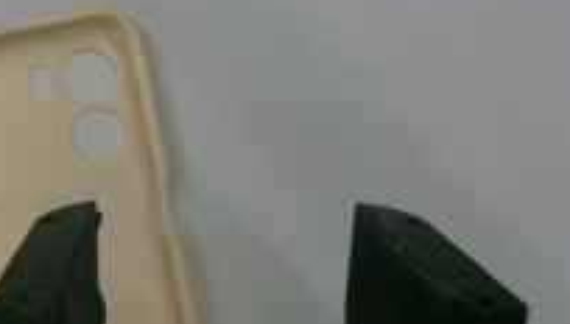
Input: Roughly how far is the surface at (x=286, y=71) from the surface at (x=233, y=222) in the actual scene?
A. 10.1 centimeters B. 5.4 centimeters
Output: B
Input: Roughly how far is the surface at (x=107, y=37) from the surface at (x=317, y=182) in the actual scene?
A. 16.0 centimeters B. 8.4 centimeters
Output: B
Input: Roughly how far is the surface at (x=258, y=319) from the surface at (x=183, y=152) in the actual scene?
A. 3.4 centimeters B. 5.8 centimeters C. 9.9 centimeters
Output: B
